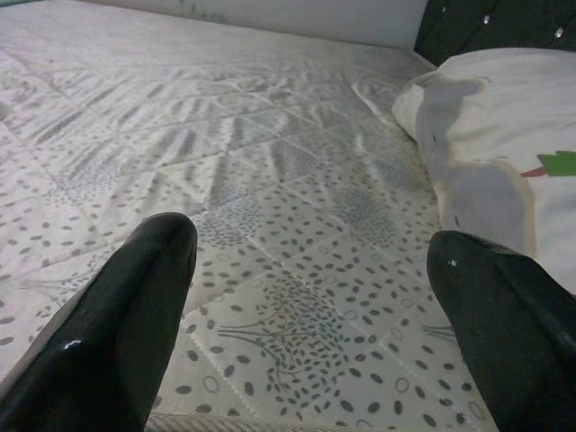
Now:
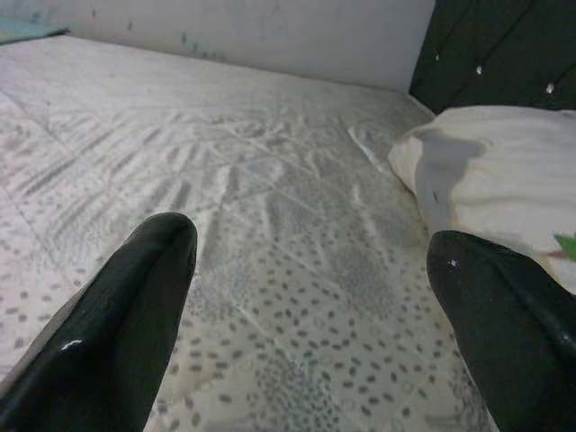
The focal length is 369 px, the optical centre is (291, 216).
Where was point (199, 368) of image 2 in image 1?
[212, 284]
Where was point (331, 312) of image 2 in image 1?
[335, 242]
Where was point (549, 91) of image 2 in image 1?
[558, 35]
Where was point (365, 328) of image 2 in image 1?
[368, 255]
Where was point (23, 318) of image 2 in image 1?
[47, 243]
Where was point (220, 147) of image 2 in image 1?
[223, 100]
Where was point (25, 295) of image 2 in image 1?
[47, 225]
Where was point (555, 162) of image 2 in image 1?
[555, 91]
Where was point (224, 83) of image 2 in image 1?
[225, 42]
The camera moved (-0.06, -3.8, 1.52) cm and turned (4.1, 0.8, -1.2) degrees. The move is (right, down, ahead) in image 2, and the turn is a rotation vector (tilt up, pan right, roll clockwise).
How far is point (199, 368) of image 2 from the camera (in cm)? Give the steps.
In image 1: (212, 284)
Lens distortion: small
Corrected for the turn = (212, 284) rotated by (-4.1, -0.8, 1.2) degrees = (204, 310)
Shift in y = 310 − 368 = -58 px
Pixels from centre = 310 − 216 = 94 px
Depth = (focal length × move down − pixels from centre × move ahead) / shift = (369 × (-3.8) − 94 × 1.52) / (-58) = (-1402.2 − 142.88) / (-58) = -1545.08 / (-58) = 26.6 cm
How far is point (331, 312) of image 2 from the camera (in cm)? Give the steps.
In image 1: (335, 242)
Lens distortion: small
Corrected for the turn = (335, 242) rotated by (-4.1, -0.8, 1.2) degrees = (329, 270)
Shift in y = 270 − 312 = -42 px
Pixels from centre = 270 − 216 = 54 px
Depth = (focal length × move down − pixels from centre × move ahead) / shift = (369 × (-3.8) − 54 × 1.52) / (-42) = (-1402.2 − 82.08) / (-42) = -1484.28 / (-42) = 35.3 cm
